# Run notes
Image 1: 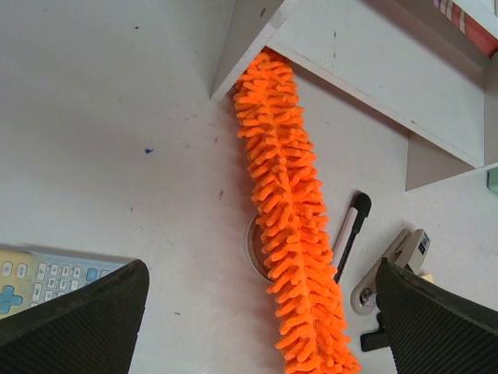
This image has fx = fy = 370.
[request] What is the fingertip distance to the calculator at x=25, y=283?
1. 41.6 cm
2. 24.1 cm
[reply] 2. 24.1 cm
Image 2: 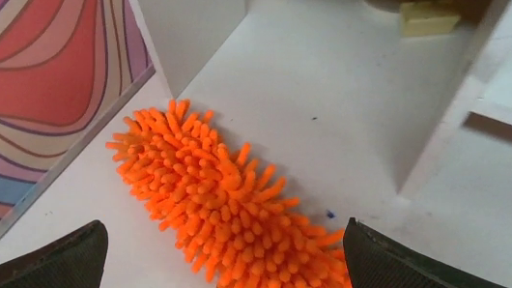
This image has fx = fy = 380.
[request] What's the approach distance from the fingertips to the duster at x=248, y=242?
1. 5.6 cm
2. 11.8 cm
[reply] 1. 5.6 cm
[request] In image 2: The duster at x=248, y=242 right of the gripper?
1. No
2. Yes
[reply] 2. Yes
